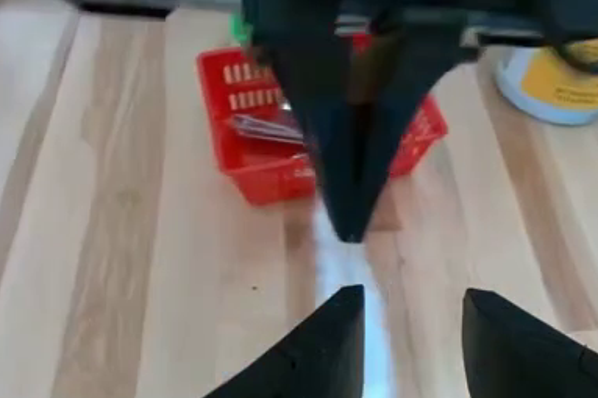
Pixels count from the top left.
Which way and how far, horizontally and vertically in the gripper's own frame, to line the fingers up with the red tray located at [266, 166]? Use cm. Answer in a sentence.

The alignment correction needed for the red tray located at [266, 166] in the gripper's own frame is 7.4 centimetres left and 2.6 centimetres down.

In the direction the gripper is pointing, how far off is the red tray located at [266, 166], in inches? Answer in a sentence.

The approach depth from the fingertips to the red tray located at [266, 166] is about 8.5 inches.

